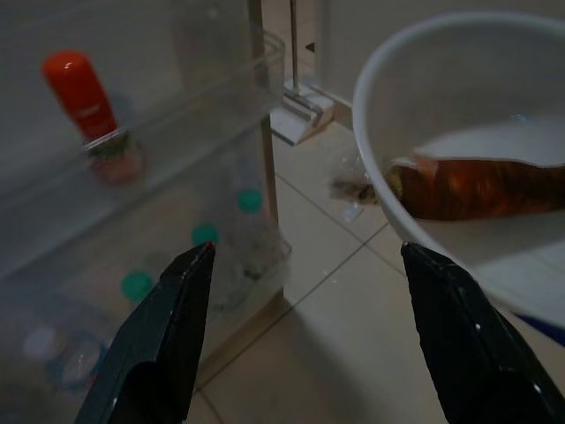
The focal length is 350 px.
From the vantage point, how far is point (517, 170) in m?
0.17

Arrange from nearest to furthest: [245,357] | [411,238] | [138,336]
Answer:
[138,336] < [411,238] < [245,357]

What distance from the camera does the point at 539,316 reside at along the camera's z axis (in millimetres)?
130

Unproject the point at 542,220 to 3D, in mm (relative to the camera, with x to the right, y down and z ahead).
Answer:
(134, 4, 178)

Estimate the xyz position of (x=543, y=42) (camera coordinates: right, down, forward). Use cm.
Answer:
(14.0, -9.0, 18.6)

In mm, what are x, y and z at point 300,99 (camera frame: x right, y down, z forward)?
(56, -311, 972)

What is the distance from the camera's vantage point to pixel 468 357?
0.235 feet

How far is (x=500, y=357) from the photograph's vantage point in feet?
0.21

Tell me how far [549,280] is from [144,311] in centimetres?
17.4

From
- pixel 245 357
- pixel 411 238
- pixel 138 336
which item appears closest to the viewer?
pixel 138 336

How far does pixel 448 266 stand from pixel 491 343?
0.074 ft

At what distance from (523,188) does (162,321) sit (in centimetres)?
17.3

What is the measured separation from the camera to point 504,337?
68 mm

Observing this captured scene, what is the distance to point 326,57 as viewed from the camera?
92.6cm

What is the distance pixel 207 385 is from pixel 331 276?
35.3cm

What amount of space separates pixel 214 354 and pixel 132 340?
734 mm

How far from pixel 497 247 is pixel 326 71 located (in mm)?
869

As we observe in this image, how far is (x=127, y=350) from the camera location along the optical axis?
2.60 inches

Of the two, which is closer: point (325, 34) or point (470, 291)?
point (470, 291)

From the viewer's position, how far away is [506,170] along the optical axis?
0.555 ft

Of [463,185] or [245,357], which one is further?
[245,357]

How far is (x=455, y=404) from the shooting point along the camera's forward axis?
7.6 cm
